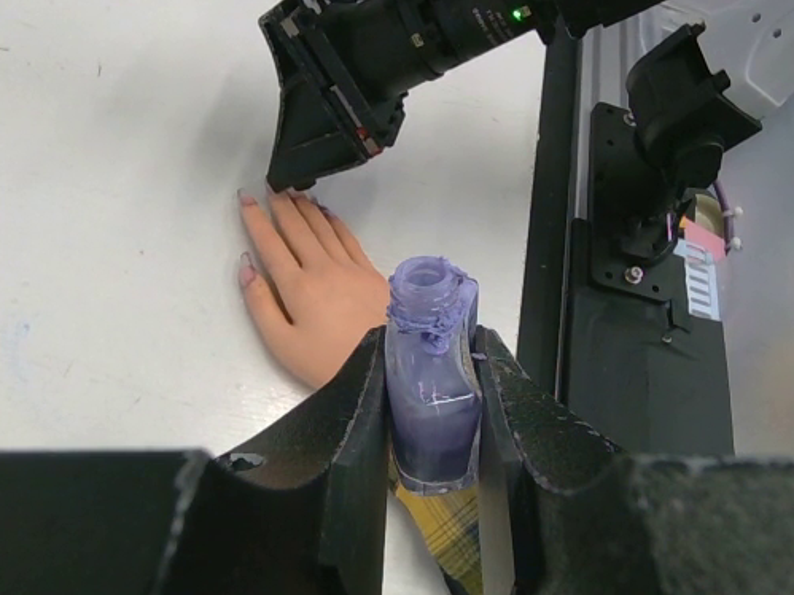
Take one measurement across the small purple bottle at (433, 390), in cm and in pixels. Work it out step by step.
Physical size ≈ 4.9 cm
Edge pixels: (430, 256), (436, 493)
Size in the image = √((436 − 430)² + (493 − 256)²) = 237 px
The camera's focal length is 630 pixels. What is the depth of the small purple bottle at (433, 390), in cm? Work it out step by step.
Distance = focal length × physical size / size in the image = 630 × 4.9 / 237 = 13.0 cm
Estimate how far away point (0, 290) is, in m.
0.363
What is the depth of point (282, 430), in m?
0.088
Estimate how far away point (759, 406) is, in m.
0.468
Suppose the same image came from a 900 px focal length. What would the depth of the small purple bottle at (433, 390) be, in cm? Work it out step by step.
Distance = focal length × physical size / size in the image = 900 × 4.9 / 237 = 18.6 cm
